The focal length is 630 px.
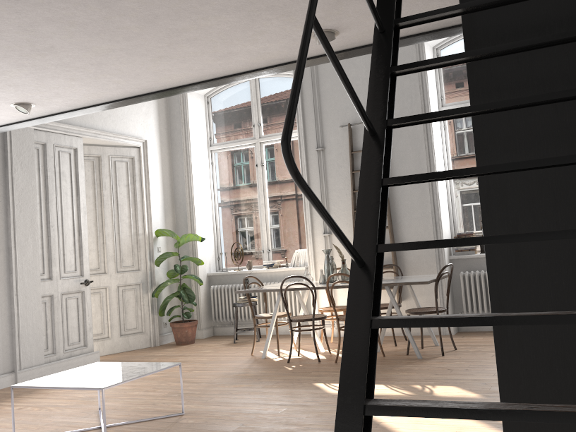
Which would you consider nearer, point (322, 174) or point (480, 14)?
point (480, 14)

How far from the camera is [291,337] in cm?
672

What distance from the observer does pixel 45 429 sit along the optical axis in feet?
15.6

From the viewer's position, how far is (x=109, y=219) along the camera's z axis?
8560 millimetres

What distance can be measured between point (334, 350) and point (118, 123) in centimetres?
423

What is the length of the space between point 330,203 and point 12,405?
4881mm

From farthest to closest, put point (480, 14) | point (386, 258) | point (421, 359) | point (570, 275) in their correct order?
point (386, 258)
point (421, 359)
point (480, 14)
point (570, 275)

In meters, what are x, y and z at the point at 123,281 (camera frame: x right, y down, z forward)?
(-2.24, 0.89, 8.62)

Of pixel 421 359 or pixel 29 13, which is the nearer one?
pixel 29 13

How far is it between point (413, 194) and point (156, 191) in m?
3.74

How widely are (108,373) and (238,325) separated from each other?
4.71 m

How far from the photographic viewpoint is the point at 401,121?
2136 millimetres

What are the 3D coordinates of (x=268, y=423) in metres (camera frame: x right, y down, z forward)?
(-0.13, 1.44, 4.41)

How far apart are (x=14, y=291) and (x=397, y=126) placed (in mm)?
5825

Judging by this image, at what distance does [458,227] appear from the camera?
8.14 m

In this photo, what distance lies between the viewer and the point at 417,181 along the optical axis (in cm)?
206

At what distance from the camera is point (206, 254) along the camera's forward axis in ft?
31.3

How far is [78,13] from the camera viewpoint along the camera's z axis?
317cm

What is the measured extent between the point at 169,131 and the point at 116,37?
6.12 metres

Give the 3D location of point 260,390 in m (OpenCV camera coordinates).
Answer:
(-0.24, 1.51, 5.49)

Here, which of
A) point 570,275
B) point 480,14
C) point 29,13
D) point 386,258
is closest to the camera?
point 570,275

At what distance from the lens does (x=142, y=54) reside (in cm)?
387

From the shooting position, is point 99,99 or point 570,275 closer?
point 570,275
